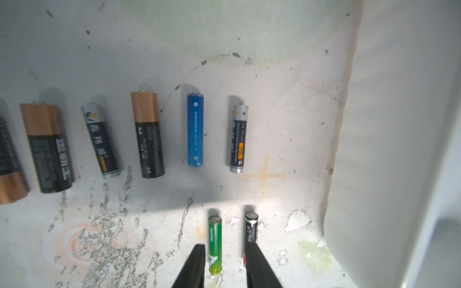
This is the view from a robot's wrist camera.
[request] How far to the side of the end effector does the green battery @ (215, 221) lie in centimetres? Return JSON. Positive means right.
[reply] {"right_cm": -0.8}
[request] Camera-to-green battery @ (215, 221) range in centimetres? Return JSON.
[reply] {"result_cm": 11.9}
